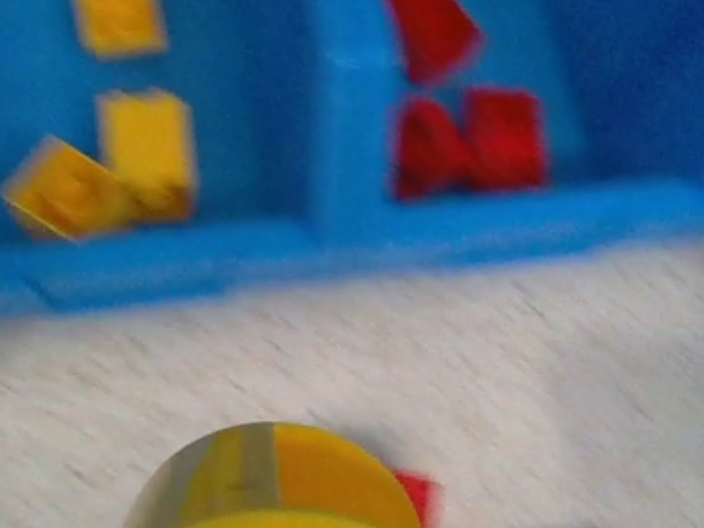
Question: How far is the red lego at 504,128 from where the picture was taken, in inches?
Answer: 12.4 inches

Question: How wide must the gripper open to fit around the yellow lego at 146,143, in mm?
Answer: 34 millimetres

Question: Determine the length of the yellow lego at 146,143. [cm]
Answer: 5.1 centimetres

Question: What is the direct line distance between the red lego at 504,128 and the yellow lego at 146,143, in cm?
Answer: 15.5 centimetres

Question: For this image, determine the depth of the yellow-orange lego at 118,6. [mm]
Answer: 324 millimetres

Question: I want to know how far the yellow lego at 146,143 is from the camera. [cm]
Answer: 28.8 centimetres

